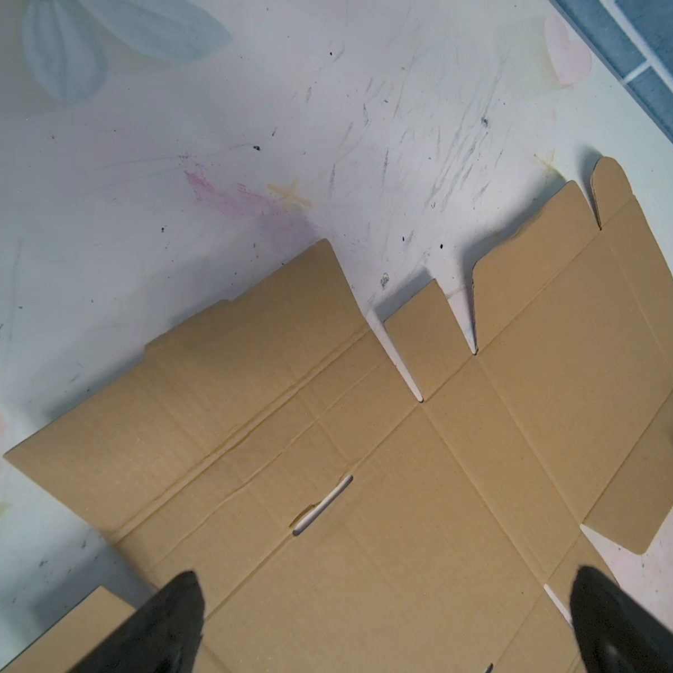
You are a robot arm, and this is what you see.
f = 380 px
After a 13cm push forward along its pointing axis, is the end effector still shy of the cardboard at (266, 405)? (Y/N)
N
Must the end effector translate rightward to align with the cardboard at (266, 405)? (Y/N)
N
